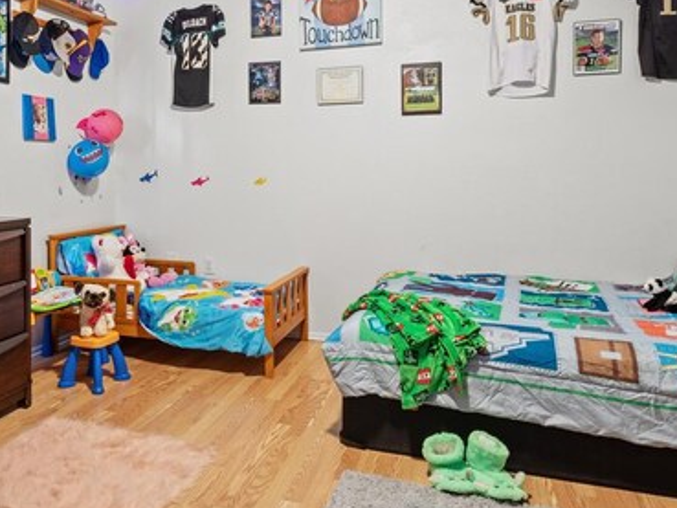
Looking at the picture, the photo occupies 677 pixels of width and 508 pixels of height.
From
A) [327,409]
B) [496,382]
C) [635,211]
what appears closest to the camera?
[496,382]

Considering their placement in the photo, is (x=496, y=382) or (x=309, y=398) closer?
(x=496, y=382)

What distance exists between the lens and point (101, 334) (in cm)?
314

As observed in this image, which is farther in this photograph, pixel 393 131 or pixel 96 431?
pixel 393 131

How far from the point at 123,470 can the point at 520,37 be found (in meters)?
3.26

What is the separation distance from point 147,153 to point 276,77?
1171 millimetres

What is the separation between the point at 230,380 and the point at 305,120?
185cm

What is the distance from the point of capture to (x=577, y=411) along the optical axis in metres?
2.39

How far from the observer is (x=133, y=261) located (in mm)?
3858

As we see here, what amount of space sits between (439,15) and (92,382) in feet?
10.2

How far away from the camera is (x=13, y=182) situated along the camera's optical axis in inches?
129

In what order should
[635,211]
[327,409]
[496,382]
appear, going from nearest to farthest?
1. [496,382]
2. [327,409]
3. [635,211]

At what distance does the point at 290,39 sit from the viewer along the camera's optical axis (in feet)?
13.1

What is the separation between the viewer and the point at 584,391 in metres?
2.37

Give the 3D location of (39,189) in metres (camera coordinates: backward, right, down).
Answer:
(-3.51, -1.94, -0.41)

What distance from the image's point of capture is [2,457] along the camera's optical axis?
7.52 feet

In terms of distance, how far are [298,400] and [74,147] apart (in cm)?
230

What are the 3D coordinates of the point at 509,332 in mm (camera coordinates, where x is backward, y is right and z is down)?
(-2506, 673, 308)

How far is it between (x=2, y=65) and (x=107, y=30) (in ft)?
3.89

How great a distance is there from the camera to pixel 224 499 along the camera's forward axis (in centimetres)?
215

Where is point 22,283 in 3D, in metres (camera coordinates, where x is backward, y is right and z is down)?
(-2.69, -1.55, 0.15)

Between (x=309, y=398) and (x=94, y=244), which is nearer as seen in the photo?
(x=309, y=398)

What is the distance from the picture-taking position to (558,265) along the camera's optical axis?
3.84 meters
